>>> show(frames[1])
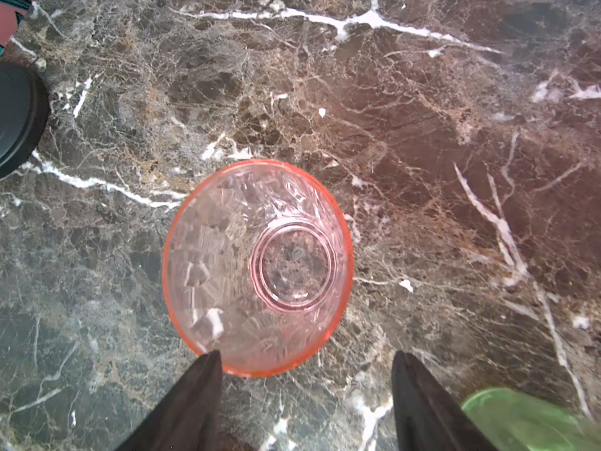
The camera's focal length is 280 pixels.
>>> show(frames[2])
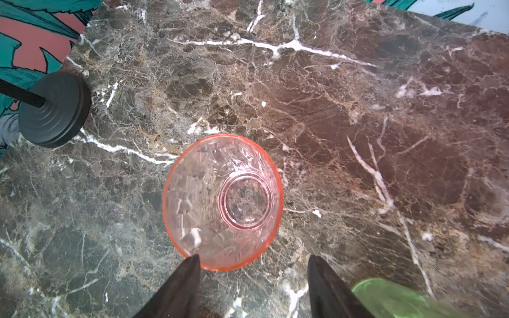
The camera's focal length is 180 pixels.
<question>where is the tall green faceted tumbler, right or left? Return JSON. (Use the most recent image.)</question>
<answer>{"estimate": "right"}</answer>
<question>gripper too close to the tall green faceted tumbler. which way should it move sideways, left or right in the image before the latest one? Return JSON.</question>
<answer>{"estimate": "left"}</answer>
